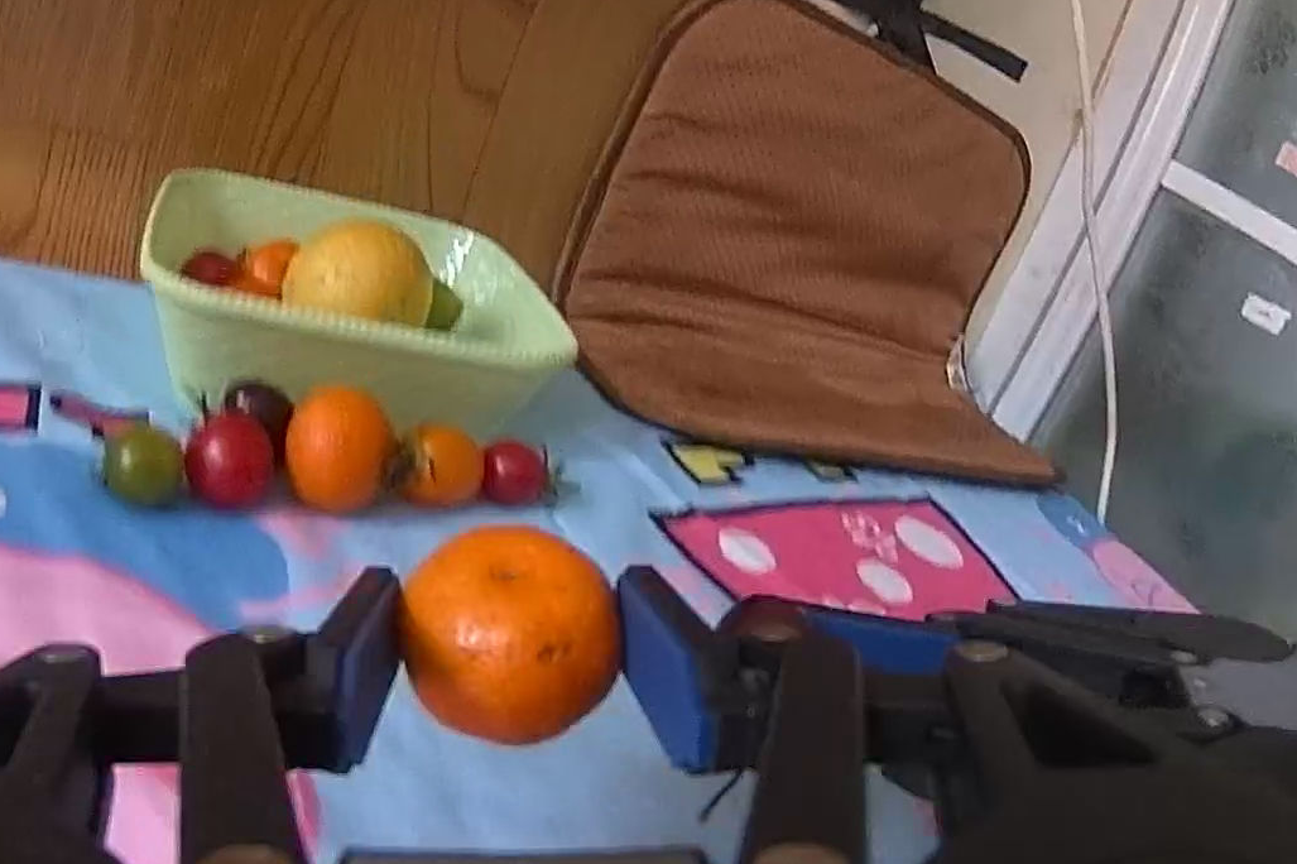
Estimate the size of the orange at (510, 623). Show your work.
Real size: about 3.4 cm
Endpoints: (510, 526), (510, 745)
Apparent size = 745 - 526 = 219 px
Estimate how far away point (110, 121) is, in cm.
42.6
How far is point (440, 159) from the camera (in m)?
0.506
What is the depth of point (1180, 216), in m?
0.613
